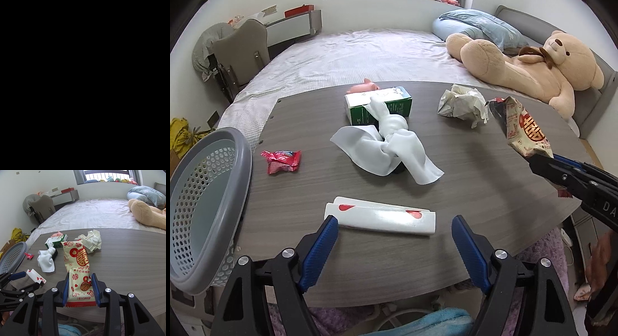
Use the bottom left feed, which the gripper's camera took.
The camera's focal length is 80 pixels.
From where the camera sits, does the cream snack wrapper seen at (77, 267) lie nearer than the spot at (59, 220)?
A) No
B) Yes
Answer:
B) Yes
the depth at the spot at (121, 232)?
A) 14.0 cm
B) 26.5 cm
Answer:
B) 26.5 cm
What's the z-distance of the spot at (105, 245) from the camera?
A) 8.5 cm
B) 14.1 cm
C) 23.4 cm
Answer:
C) 23.4 cm
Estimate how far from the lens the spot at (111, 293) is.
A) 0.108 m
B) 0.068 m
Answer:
B) 0.068 m
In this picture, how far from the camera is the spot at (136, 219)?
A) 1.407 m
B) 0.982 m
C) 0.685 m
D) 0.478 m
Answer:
D) 0.478 m
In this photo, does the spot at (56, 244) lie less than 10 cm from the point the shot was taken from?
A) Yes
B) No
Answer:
B) No
